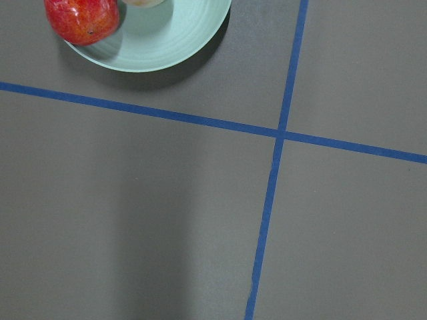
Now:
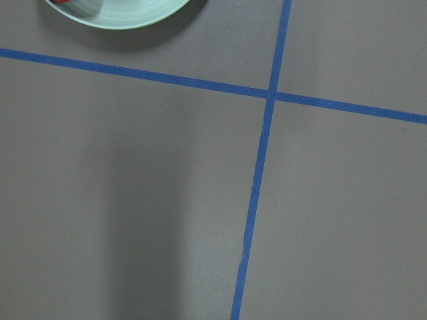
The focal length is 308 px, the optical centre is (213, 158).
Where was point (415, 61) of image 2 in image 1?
[420, 104]
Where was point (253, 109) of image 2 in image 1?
[262, 147]
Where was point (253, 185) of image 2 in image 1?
[262, 220]
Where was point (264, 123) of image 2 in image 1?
[273, 161]
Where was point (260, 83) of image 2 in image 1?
[270, 123]
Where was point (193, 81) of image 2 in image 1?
[205, 120]
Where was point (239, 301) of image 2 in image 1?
out of view
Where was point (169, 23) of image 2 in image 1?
[184, 65]
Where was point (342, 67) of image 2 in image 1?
[349, 108]
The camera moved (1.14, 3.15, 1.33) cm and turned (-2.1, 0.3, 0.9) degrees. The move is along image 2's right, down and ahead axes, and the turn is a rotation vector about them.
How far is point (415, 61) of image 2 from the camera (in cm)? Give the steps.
In image 1: (420, 104)
Lens distortion: small
Without the rotation = (420, 104) rotated by (2.1, -0.3, -0.9) degrees = (418, 89)
Parallax in y = 89 - 61 = 28 px
Pixels from centre = 89 - 158 = -69 px
Depth = (focal length × move down - pixels from centre × move ahead) / parallax = (308 × 3.15 - (-69) × 1.33) / 28 = (970.2 - (-91.77)) / 28 = 1061.97 / 28 = 37.9 cm
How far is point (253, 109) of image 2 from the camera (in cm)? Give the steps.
In image 1: (262, 147)
Lens distortion: small
Without the rotation = (262, 147) rotated by (2.1, -0.3, -0.9) degrees = (260, 135)
Parallax in y = 135 - 109 = 26 px
Pixels from centre = 135 - 158 = -23 px
Depth = (focal length × move down - pixels from centre × move ahead) / parallax = (308 × 3.15 - (-23) × 1.33) / 26 = (970.2 - (-30.59)) / 26 = 1000.79 / 26 = 38.5 cm
